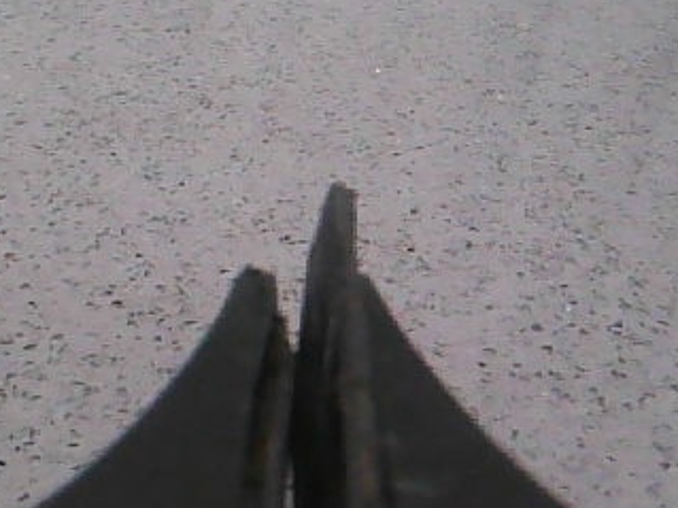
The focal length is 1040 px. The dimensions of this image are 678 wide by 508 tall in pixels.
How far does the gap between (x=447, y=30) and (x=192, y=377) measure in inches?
13.36

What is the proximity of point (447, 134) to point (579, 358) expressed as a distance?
10.9cm

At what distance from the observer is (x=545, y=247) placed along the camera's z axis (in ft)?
0.942

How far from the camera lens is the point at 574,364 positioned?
9.70 inches

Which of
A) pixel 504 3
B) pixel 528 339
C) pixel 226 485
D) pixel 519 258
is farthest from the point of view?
pixel 504 3

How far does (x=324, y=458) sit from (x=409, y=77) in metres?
0.287

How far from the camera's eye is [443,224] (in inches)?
11.44

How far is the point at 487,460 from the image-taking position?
8.4 cm

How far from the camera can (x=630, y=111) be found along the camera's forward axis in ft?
1.208

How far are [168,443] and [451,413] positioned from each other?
0.024 meters

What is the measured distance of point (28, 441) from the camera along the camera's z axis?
0.208m

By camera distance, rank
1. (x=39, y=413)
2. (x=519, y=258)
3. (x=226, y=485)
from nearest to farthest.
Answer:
(x=226, y=485) < (x=39, y=413) < (x=519, y=258)

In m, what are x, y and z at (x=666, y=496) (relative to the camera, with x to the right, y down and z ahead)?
(0.064, 0.047, 0.216)

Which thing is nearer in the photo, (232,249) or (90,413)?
(90,413)

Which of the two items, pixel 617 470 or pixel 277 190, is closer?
pixel 617 470

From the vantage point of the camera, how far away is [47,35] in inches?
14.61

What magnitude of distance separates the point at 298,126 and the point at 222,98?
1.17 inches

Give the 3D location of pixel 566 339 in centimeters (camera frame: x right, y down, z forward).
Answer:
(5.4, 2.0, 25.4)

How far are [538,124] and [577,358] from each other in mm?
124

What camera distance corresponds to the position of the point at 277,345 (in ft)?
0.362

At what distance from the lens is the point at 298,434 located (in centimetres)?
11.1

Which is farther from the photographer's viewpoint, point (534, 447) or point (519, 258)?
point (519, 258)

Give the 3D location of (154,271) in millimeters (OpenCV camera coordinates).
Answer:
(-45, 4, 258)
